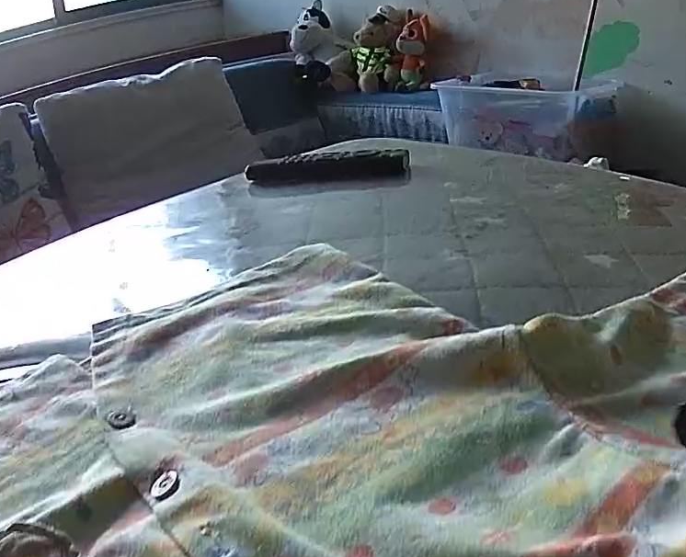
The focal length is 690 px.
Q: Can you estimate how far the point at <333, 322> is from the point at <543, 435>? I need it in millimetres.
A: 135 mm
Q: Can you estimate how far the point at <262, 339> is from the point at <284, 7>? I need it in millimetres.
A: 2494 mm
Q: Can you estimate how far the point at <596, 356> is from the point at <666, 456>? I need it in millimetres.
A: 74 mm
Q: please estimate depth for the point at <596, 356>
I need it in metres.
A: 0.285 m
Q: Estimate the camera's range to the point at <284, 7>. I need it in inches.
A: 101.3 in
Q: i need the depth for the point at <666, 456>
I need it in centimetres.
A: 21.6 cm
